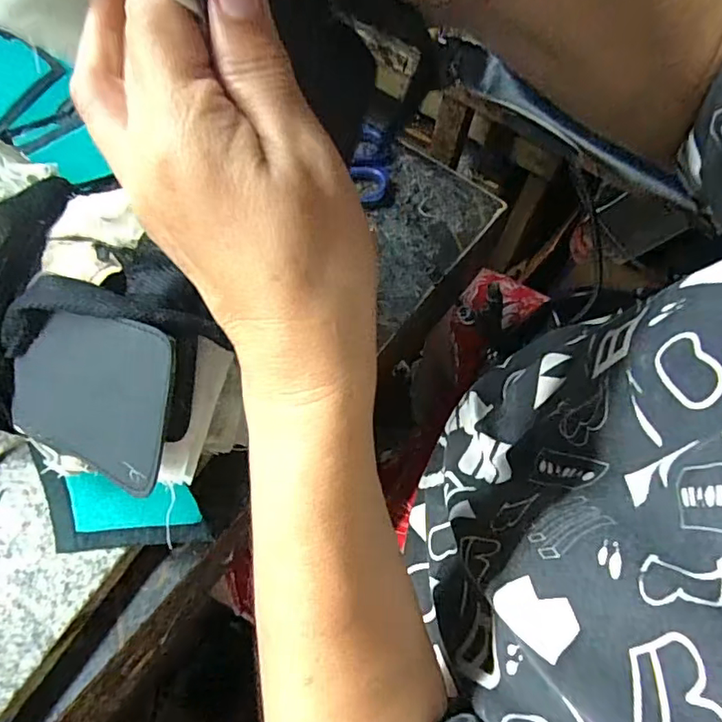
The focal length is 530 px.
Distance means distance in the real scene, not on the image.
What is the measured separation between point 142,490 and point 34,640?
107 millimetres

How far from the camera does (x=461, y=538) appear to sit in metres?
0.278

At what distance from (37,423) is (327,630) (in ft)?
0.583

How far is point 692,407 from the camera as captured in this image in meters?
0.225

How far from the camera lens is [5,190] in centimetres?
25.9

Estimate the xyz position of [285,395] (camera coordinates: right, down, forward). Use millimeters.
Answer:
(-24, 11, 169)

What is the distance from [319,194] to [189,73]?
0.046 meters

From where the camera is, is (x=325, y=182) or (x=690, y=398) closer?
(x=325, y=182)

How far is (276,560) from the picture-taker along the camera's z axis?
187 mm

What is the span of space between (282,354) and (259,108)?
0.069 m

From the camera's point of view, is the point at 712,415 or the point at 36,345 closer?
the point at 712,415

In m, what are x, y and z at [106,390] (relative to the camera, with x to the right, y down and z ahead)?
(-0.119, 0.014, 0.243)

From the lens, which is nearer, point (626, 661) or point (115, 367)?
point (626, 661)

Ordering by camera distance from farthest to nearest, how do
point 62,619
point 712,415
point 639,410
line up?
point 62,619 > point 639,410 > point 712,415

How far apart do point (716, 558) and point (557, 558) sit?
55 mm

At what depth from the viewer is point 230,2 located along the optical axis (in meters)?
0.143

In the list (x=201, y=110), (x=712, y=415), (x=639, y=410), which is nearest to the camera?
(x=201, y=110)

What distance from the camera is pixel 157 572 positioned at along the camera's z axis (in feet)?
0.984

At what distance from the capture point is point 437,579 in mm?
320

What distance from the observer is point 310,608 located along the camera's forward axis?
0.612 ft

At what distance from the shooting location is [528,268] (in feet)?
3.555

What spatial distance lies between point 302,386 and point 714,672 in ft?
0.448

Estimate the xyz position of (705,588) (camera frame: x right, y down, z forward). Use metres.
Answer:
(0.105, 0.070, 0.165)
